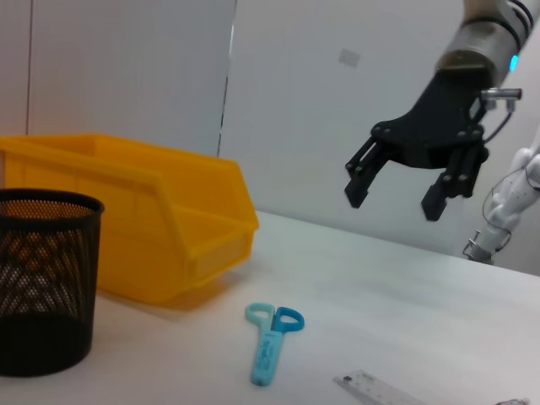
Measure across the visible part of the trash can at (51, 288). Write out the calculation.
Physical size ≈ 12.8 cm
Edges: (51, 191), (51, 373)
Size in pixels = 373 − 191 = 182 px
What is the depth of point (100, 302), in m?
0.444
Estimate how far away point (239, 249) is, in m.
0.506
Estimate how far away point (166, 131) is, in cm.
72.6
